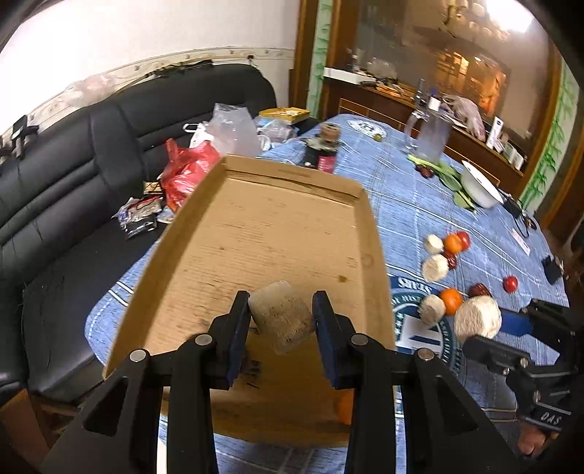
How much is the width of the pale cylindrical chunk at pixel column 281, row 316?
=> 3 cm
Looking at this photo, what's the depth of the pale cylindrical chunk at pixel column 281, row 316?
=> It's 10 cm away.
